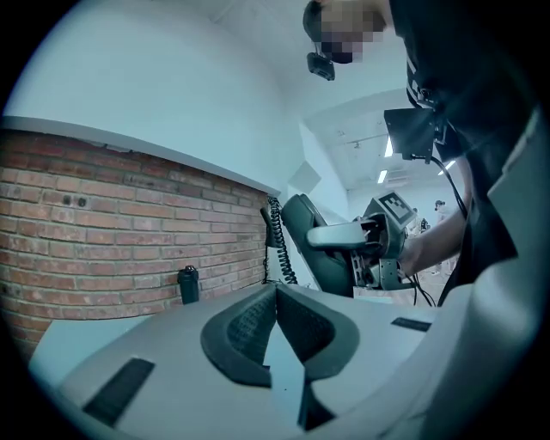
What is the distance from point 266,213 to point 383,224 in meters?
0.705

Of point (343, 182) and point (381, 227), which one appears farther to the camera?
point (343, 182)

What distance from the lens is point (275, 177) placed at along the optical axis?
0.911 m

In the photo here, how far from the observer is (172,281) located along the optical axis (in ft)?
1.461

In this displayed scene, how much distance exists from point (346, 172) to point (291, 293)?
15.493 ft

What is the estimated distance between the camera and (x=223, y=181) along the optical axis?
722mm

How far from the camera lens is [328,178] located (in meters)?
2.460

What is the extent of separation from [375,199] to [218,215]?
688 millimetres

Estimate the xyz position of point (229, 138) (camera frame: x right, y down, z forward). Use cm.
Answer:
(-23.5, -41.8, 60.1)

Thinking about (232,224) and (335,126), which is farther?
(335,126)

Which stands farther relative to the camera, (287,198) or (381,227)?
(287,198)

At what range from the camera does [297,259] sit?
93.1 cm

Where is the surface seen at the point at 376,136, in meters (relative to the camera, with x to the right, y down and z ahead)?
(2.279, -1.814, 2.128)

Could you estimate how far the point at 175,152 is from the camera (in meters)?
0.405

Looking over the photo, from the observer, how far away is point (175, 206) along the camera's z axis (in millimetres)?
500

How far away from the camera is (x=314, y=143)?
1.130 m

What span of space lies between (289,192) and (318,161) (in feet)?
1.546
